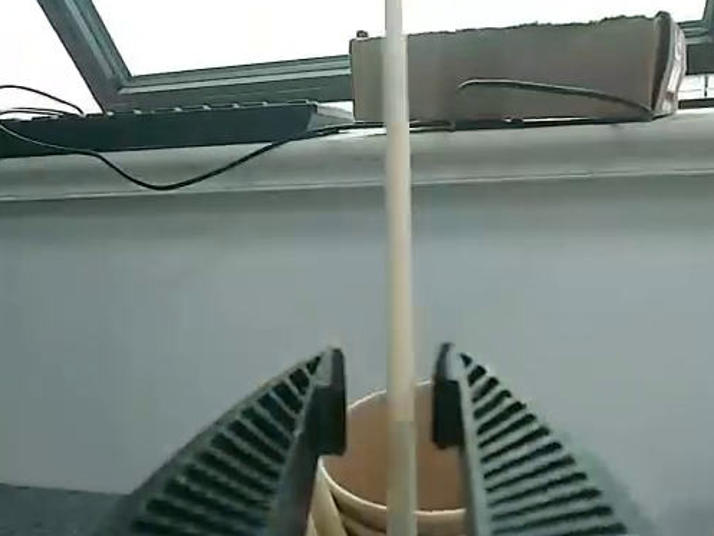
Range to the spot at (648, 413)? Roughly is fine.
Roughly 406 mm from the viewpoint.
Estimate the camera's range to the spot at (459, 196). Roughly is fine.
Maybe 416 mm.
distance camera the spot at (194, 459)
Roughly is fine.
Close to 98 mm.
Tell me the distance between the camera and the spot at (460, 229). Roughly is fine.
Maybe 424 mm.
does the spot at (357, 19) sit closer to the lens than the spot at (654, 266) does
no
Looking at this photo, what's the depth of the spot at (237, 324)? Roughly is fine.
It's 508 mm away.
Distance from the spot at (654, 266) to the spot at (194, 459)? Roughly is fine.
It's about 354 mm.
